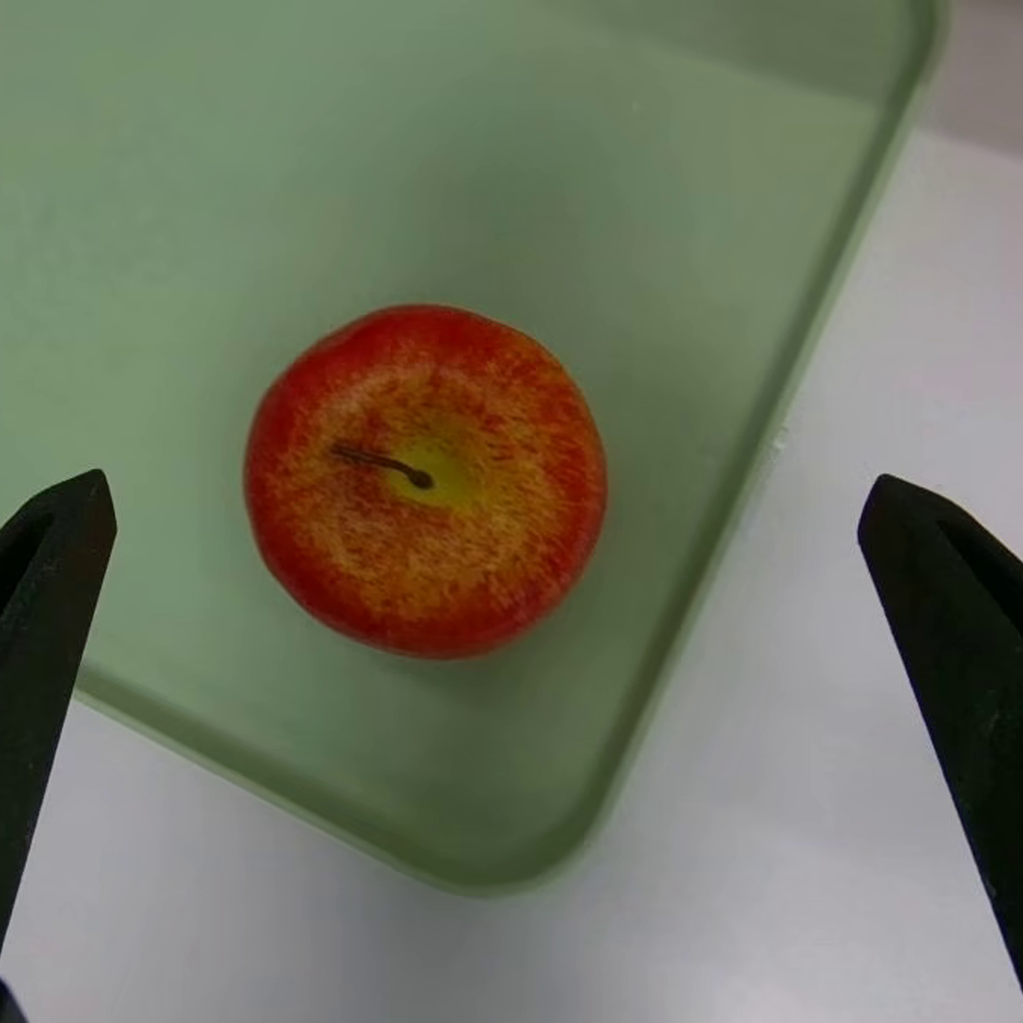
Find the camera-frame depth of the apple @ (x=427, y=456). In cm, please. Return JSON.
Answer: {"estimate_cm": 19.9}
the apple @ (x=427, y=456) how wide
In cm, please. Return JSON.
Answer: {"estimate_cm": 7.3}
